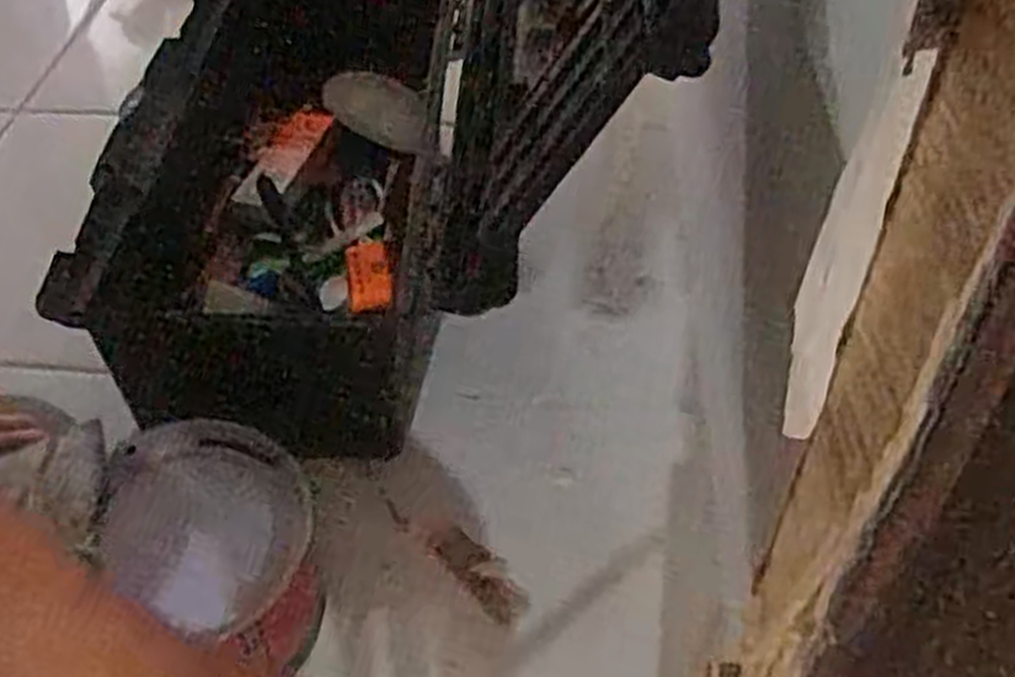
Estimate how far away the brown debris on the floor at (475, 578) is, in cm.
53.8
